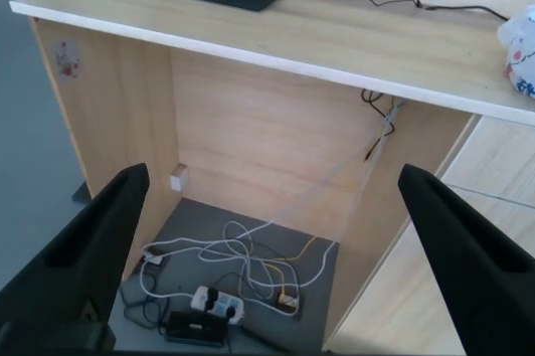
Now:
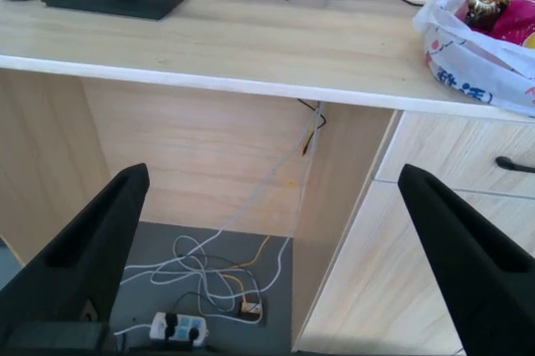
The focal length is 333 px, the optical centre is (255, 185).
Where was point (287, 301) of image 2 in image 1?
[324, 301]
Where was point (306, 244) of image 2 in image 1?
[352, 250]
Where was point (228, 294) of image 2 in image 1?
[268, 282]
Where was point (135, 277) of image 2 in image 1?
[185, 250]
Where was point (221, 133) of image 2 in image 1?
[289, 128]
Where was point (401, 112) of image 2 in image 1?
[479, 117]
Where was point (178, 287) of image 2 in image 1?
[223, 267]
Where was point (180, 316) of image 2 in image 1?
[221, 293]
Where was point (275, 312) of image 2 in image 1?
[310, 309]
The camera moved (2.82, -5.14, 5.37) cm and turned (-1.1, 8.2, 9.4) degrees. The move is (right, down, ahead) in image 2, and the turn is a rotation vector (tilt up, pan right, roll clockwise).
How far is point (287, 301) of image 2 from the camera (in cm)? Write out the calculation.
In image 1: (324, 301)
Lens distortion: small
Corrected for the turn = (324, 301) rotated by (1.1, -8.2, -9.4) degrees = (292, 283)
Parallax in y = 283 - 301 = -18 px
Pixels from centre = 283 - 185 = 98 px
Depth = (focal length * move down - pixels from centre * move ahead) / parallax = (333 * (-5.14) - 98 * 5.37) / (-18) = (-1711.62 - 526.26) / (-18) = -2237.88 / (-18) = 124.3 cm
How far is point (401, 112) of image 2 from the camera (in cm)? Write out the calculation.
In image 1: (479, 117)
Lens distortion: small
Corrected for the turn = (479, 117) rotated by (1.1, -8.2, -9.4) degrees = (403, 86)
Parallax in y = 86 - 112 = -26 px
Pixels from centre = 86 - 185 = -99 px
Depth = (focal length * move down - pixels from centre * move ahead) / parallax = (333 * (-5.14) - (-99) * 5.37) / (-26) = (-1711.62 - (-531.63)) / (-26) = -1179.99 / (-26) = 45.4 cm
